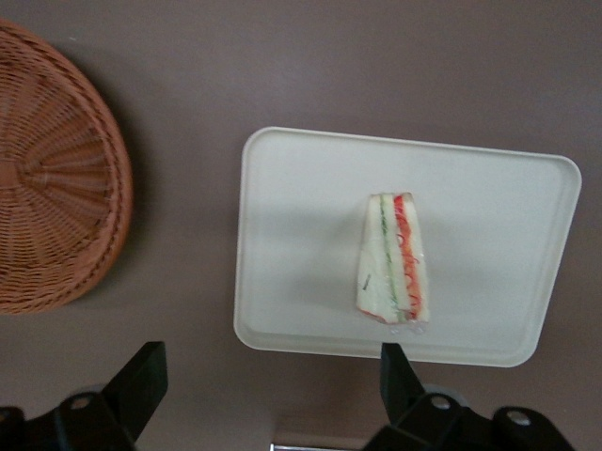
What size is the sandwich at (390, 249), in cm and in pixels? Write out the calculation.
Real span ≈ 14.1 cm
Edges: (389, 194), (392, 324)
Apparent span = √((392 - 389)² + (324 - 194)²) = 130 px
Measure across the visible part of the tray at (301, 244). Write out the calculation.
Real span ≈ 38.4 cm
Edges: (238, 235), (559, 264)
Apparent span = √((559 - 238)² + (264 - 235)²) = 322 px
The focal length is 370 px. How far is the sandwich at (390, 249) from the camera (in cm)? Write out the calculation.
Distance = focal length · real span / apparent span = 370 · 14.1 / 130 = 40.1 cm
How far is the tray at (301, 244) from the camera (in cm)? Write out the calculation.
Distance = focal length · real span / apparent span = 370 · 38.4 / 322 = 44.1 cm
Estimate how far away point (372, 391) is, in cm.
47.7
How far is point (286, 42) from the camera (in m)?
0.38
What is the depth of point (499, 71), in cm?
38.4
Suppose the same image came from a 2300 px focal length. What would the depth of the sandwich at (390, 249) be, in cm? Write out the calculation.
Distance = focal length · real span / apparent span = 2300 · 14.1 / 130 = 249.5 cm
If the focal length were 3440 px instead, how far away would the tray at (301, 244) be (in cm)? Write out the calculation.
Distance = focal length · real span / apparent span = 3440 · 38.4 / 322 = 410.2 cm
